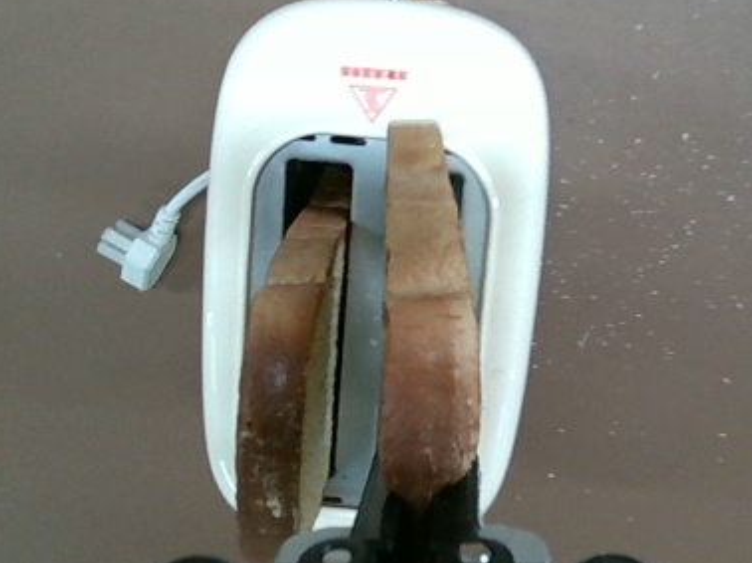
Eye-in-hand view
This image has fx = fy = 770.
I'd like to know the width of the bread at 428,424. 1.6 cm.
